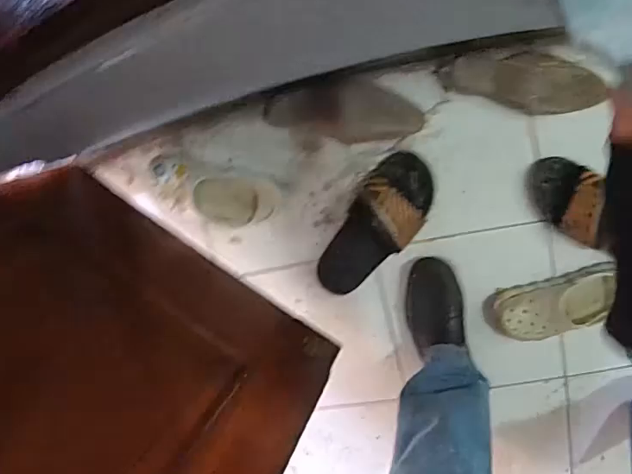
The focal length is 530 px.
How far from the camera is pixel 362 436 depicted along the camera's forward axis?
3.463ft

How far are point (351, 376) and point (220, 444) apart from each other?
1.654ft

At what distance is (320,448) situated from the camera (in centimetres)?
108.3

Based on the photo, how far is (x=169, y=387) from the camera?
0.592m

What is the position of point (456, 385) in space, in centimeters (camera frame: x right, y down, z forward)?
(21.7, 23.0, 78.3)

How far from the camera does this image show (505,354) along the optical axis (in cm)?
87.1

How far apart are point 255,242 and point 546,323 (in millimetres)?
532

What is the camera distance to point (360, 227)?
0.864 meters

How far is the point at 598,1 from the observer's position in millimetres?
285

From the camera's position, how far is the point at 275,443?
0.604 metres

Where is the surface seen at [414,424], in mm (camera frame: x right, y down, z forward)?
(147, 284, 765)

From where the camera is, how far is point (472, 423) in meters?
0.738

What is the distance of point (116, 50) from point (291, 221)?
0.625 m

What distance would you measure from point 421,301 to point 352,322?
0.492 feet

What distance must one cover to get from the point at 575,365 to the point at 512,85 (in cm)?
51.6

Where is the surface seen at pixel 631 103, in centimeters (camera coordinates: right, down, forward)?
(18.3, -8.8, 27.2)

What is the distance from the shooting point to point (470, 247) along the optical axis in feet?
2.832
